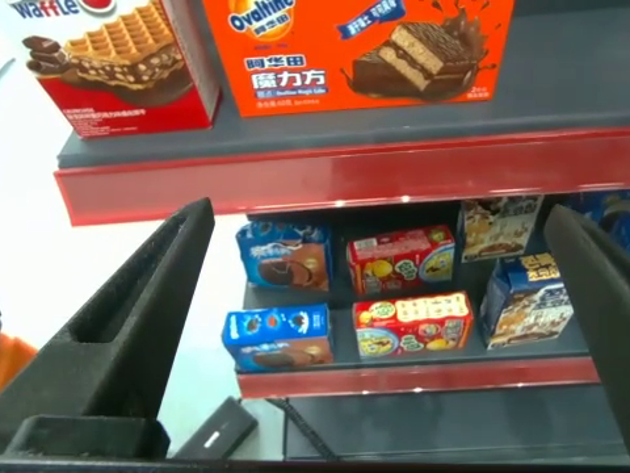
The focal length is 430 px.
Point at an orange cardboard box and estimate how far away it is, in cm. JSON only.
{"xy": [320, 57], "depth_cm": 24.8}
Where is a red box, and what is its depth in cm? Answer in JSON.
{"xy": [399, 260], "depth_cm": 58.9}
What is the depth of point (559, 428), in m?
0.906
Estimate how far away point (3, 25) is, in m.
0.220
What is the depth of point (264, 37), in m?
0.238
